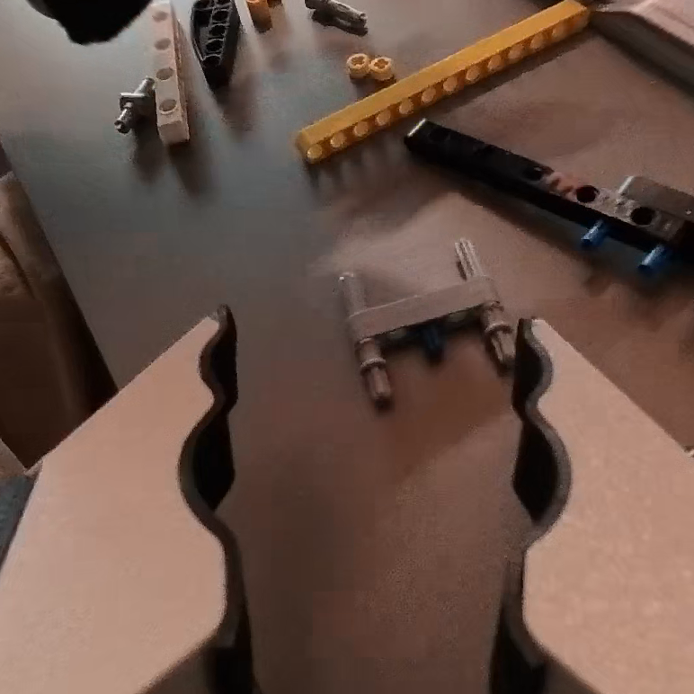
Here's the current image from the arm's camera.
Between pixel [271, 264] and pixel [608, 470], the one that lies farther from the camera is pixel [271, 264].
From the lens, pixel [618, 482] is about 8.8 cm away.
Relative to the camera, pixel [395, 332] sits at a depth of 18.2 cm.
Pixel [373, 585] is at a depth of 15.6 cm.
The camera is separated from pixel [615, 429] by 9.8 cm.
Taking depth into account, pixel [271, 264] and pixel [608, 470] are 13.6 cm apart.
